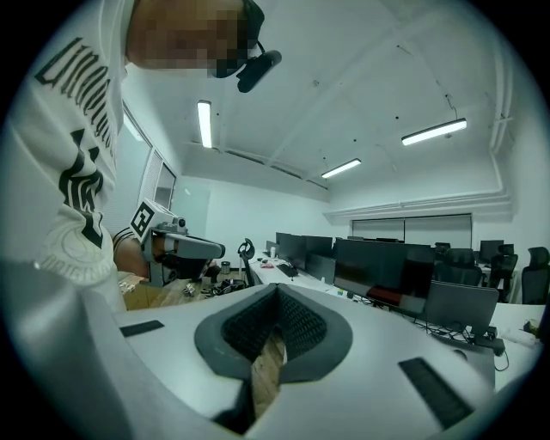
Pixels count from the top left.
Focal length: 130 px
### How far apart are the point at column 196, row 180 and the point at column 314, row 164 in real space, point to point?
3.70 meters

### How far is the point at column 274, row 120 to the point at column 230, row 196?
2.30 meters

### Estimate depth: the point at column 230, row 196.
3.62 meters

### i need the depth for the point at column 369, row 164
3.26 meters

### How far from the point at column 289, row 224 is the point at column 369, row 164?
3.20 meters

### Need the closer of the point at column 200, row 258 and the point at column 196, row 180 to the camera.
the point at column 200, row 258

### what depth is the point at column 314, row 164 at
4.02 meters

### The point at column 274, row 120 closer than the point at column 289, row 224? Reply YES or NO.
YES

